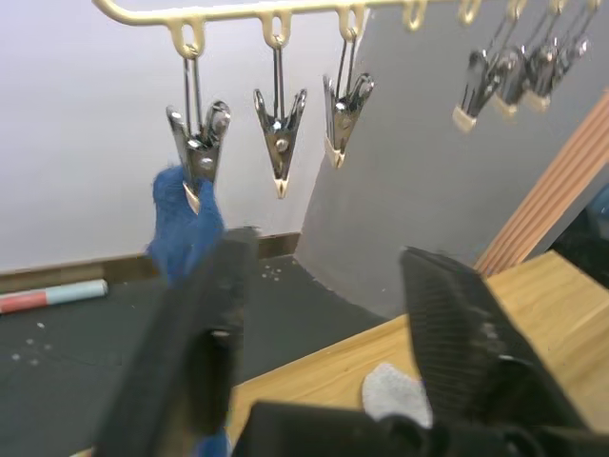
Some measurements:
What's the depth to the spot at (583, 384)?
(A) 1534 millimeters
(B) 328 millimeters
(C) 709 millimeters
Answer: B
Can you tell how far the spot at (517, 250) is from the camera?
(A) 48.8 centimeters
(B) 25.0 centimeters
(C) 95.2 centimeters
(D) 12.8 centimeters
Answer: A
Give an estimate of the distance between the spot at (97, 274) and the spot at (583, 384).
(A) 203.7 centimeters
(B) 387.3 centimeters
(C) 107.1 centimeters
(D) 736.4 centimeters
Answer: C
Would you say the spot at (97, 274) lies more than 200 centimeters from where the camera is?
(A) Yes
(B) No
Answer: B
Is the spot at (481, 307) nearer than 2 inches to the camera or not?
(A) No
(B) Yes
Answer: A
